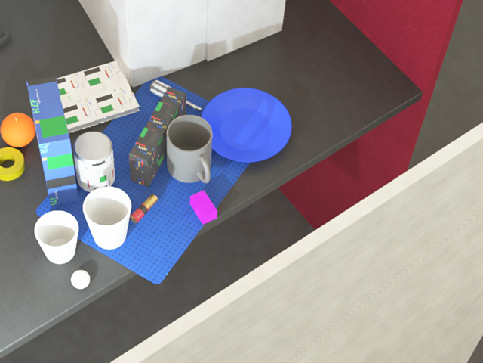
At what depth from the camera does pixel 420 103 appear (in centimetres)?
230.8

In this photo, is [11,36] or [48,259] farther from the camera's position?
[11,36]

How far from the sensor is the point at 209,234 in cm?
307.1

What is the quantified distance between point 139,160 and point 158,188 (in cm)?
9.1

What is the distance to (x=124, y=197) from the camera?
1.980 meters

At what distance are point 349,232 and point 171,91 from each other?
2.513ft

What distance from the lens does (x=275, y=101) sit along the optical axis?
2.215 metres

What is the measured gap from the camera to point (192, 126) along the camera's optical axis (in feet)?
6.906

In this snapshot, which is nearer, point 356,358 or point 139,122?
point 356,358

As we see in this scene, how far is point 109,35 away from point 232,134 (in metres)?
0.334

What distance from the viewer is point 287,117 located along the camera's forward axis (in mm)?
2194

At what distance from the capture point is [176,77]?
7.425 ft

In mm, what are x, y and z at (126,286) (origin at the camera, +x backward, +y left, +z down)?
(-2967, 319, 291)

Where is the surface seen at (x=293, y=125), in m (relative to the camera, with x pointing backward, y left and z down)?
(-2.211, -0.108, -0.114)

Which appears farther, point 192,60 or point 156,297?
point 156,297

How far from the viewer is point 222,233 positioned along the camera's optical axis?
3.076 metres

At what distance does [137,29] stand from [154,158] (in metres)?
0.257

